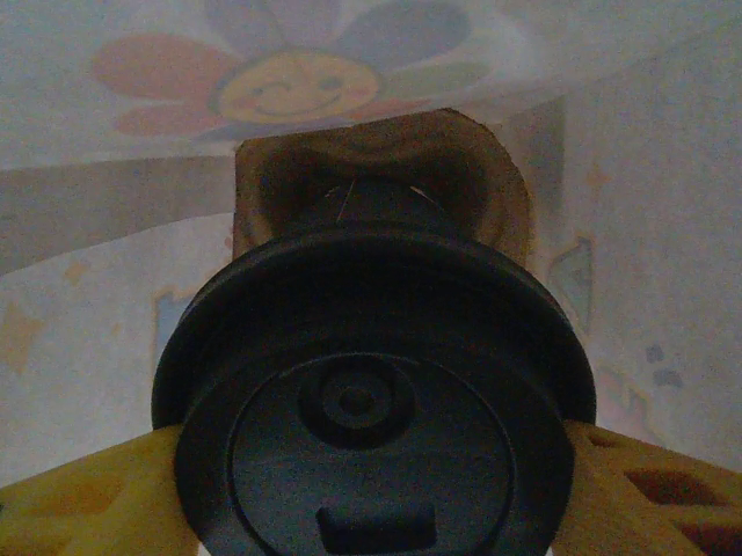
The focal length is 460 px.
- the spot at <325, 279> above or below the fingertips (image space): above
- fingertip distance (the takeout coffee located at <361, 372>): 3.2 centimetres
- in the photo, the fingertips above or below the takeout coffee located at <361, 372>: below
